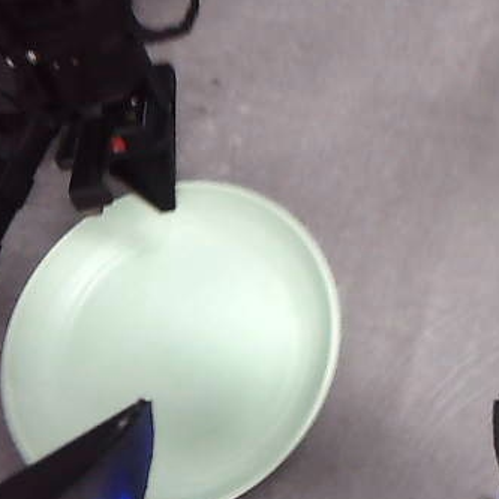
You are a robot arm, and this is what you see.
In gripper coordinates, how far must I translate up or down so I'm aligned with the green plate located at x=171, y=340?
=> down by 0.10 metres
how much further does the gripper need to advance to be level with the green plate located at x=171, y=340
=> 0.26 metres
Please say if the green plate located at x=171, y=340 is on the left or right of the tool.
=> left
